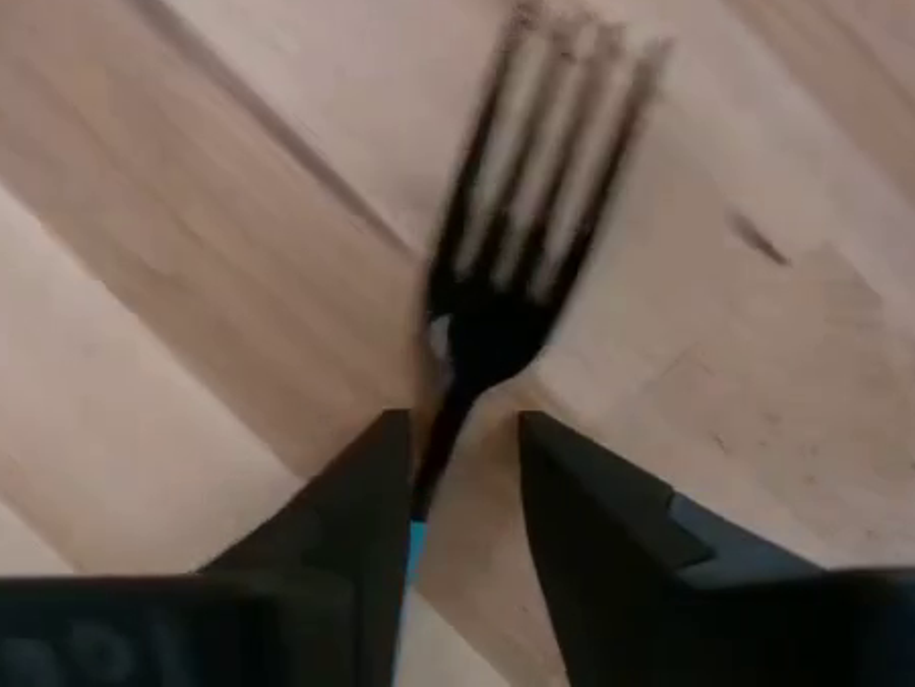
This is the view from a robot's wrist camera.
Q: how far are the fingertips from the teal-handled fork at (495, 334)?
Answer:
That's about 1.7 centimeters.
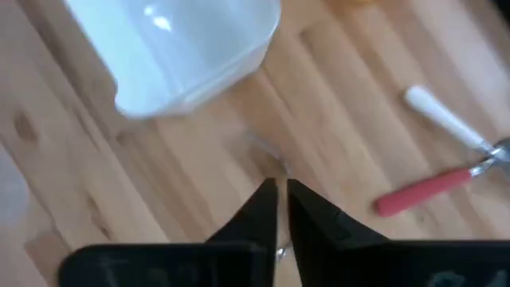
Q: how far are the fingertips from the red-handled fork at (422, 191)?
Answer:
That's about 21.4 centimeters.
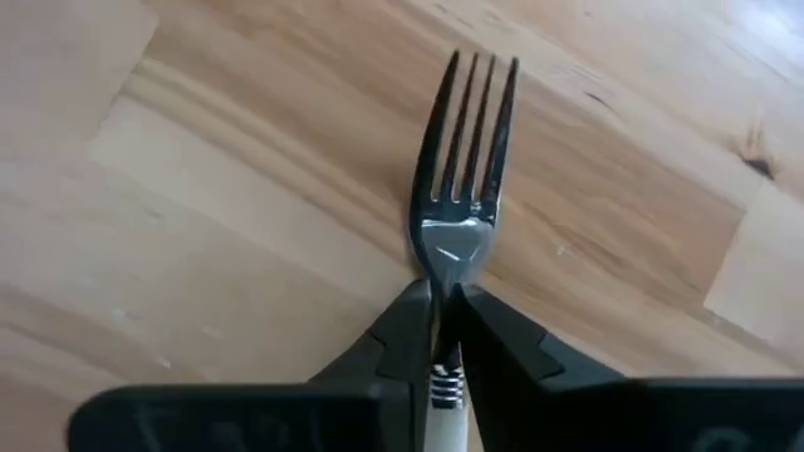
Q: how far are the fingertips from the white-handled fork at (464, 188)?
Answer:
That's about 2.9 centimeters.
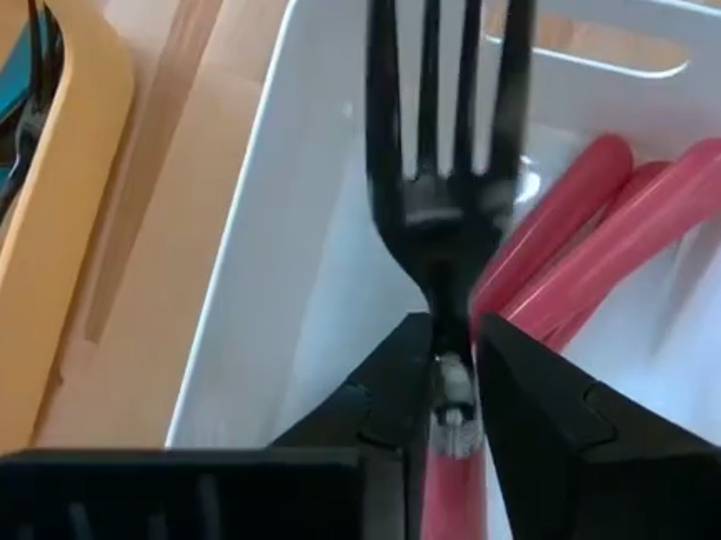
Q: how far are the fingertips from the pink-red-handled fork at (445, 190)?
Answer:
That's about 3.0 centimeters.
